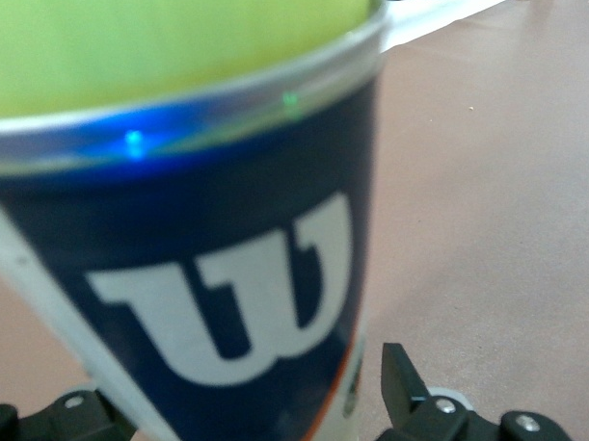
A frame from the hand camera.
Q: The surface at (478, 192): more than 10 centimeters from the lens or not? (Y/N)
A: Y
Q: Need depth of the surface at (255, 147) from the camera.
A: 14.8 centimeters
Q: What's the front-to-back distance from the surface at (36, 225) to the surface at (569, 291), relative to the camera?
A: 13.6 centimeters
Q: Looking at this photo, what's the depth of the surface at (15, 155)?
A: 12.3 centimeters
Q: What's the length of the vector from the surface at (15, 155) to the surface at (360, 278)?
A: 18.9 centimeters
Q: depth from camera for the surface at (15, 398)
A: 23.4 centimeters
